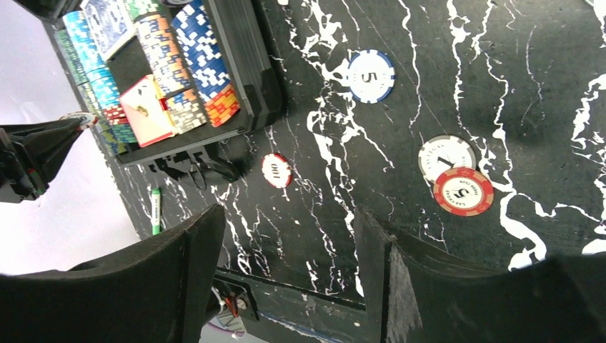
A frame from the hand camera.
range to the white chip at pixel <276, 171> from gripper tips (m): 0.192
